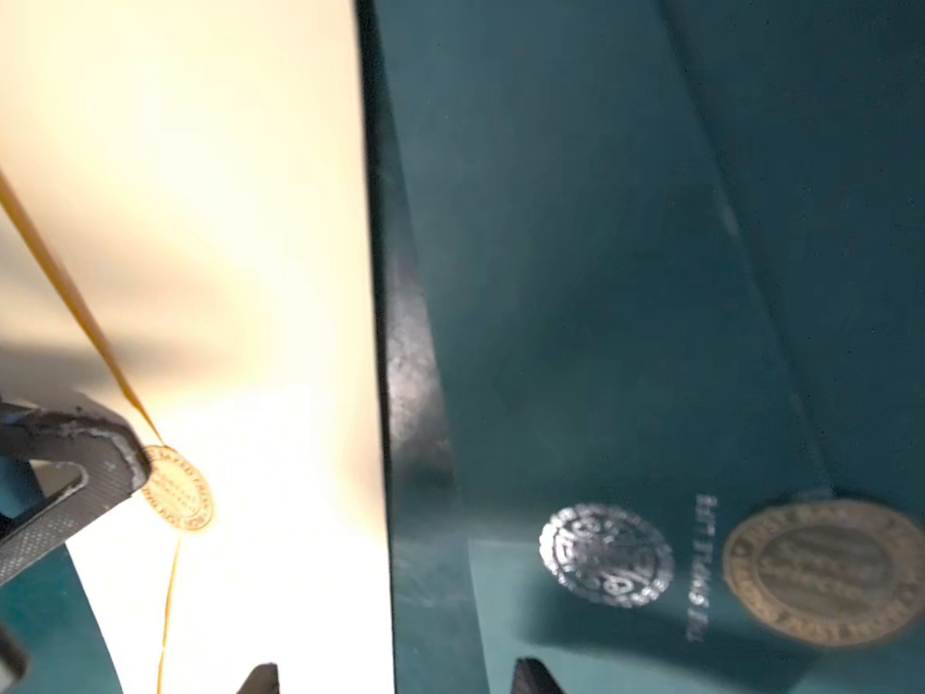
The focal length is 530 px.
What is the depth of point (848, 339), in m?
0.063
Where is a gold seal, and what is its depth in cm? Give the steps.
Location: (175, 489)
Endpoints: (151, 465), (211, 524)
Size in the image = √((211 − 151)² + (524 − 465)²) = 84 px
Actual size ≈ 2.0 cm
Distance from the camera = focal length × actual size / size in the image = 530 × 2.0 / 84 = 12.6 cm
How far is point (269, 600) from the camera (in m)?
0.137
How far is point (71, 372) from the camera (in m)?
0.125
